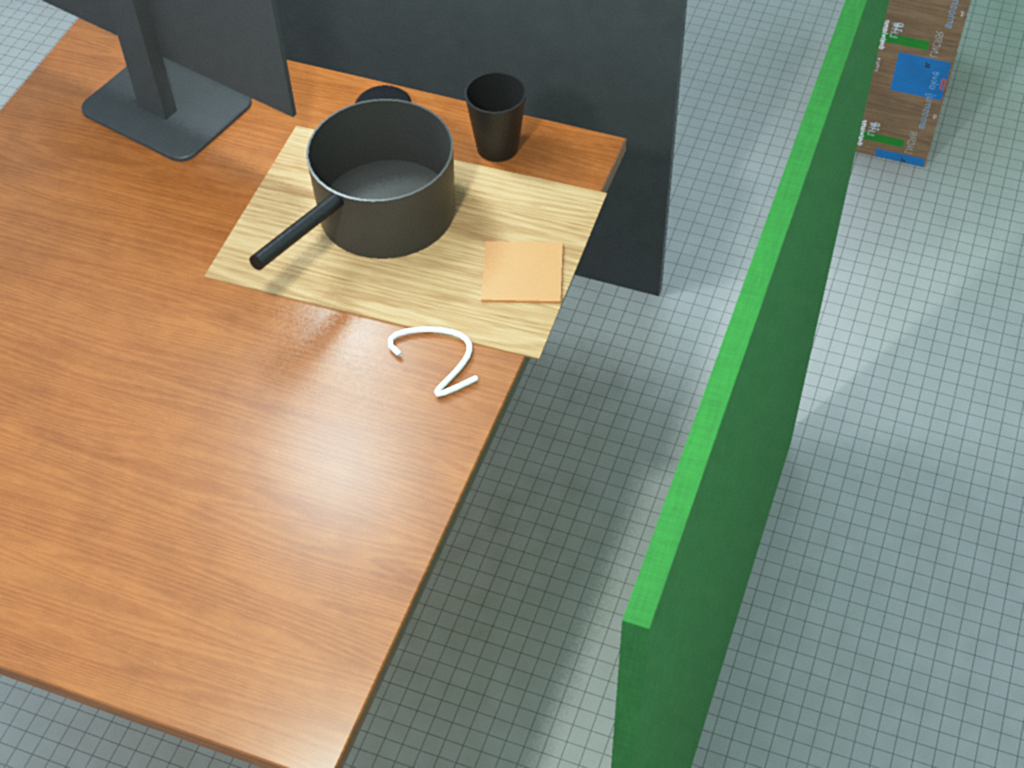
The segment joining the tile @ (522, 272) and the cup @ (496, 114) has a length of 0.2 metres.
Seen from the camera, the tile @ (522, 272) lies at a depth of 2.0 metres.
The straight-line distance between the monitor @ (198, 44) and point (422, 155) is 0.3 metres.
The distance between the lens and the cup @ (496, 114) is 2.0 metres.
From the look of it, the monitor @ (198, 44) is 2.0 metres from the camera.
The camera's distance to point (80, 2) comes out to 2.1 metres.
